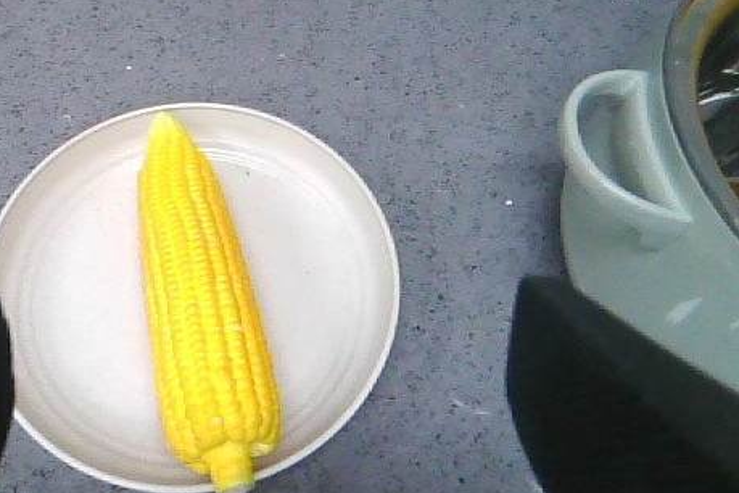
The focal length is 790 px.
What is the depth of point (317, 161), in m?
0.420
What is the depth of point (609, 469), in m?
0.087
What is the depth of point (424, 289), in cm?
40.1
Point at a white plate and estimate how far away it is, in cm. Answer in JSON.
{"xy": [60, 261], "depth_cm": 39.3}
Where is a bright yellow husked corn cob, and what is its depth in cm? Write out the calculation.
Position in the image: (214, 364)
Edges: (149, 316), (253, 295)
Size in pixels = √((253 - 149)² + (316 - 295)²) = 106 px
Real size ≈ 4.6 cm
Depth = focal length × real size / size in pixels = 790 × 4.6 / 106 = 34.3 cm
